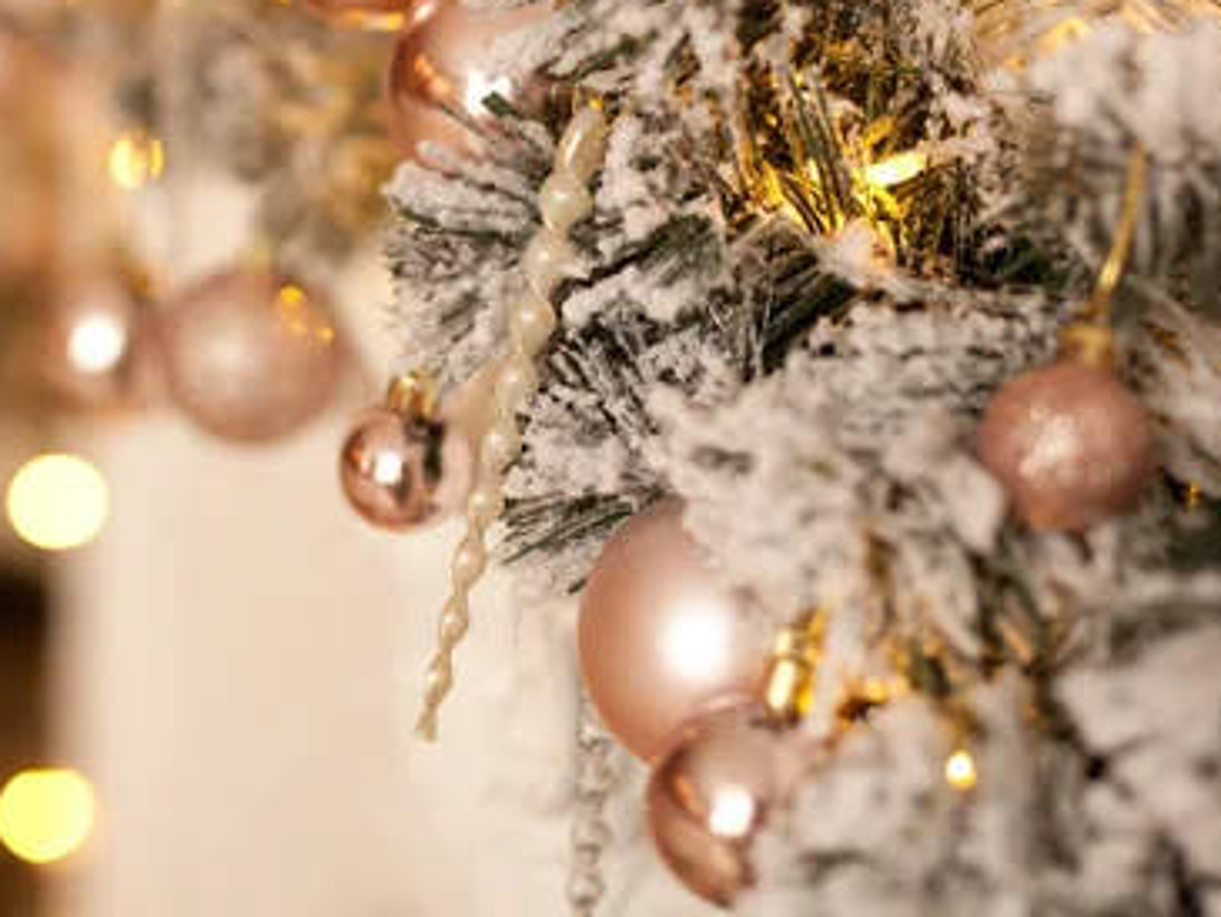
### What is the length of the beaded string at pixel (516,376) at its widest or tallest, whichever is longer?
A) 2.9 cm
B) 5.1 cm
C) 9.0 cm
D) 15.9 cm
D

### Give your best guess for how wide the large pink bauble at pixel (660,634) is.
A) 5.5 cm
B) 3.7 cm
A

### width check, the beaded string at pixel (516,376) vs 2 cm: is it wider
A) Yes
B) No
B

